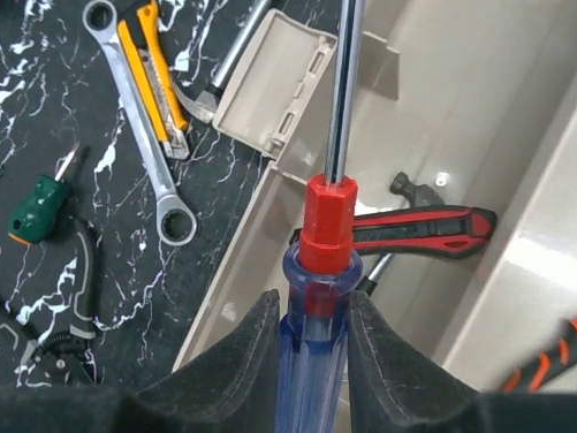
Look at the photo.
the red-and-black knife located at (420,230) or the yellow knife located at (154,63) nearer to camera red-and-black knife
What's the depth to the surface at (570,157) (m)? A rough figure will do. 0.27
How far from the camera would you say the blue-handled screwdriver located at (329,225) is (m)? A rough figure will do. 0.13
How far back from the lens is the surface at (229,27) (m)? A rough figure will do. 0.45
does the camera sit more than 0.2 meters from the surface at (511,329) Yes
